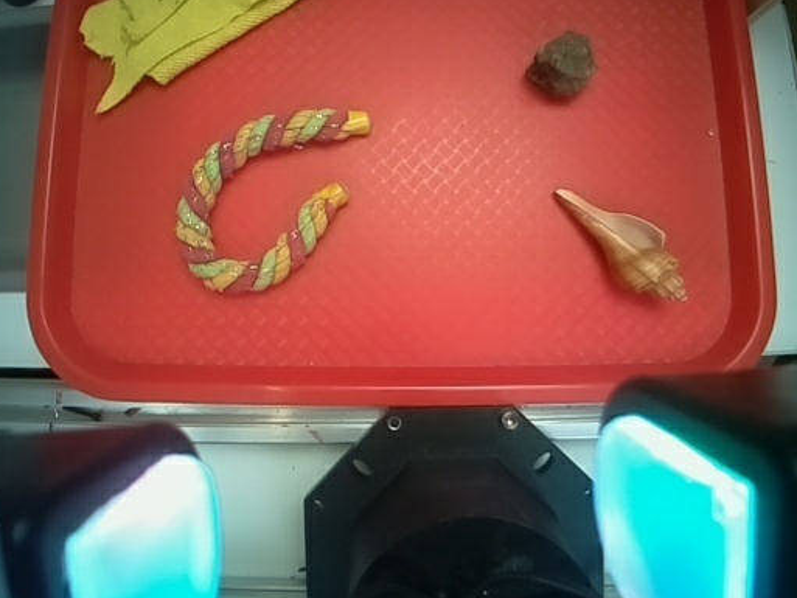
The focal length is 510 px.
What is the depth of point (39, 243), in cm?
27.3
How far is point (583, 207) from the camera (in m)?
0.281
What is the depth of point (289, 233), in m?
0.274
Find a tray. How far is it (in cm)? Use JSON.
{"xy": [407, 351], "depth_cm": 28.2}
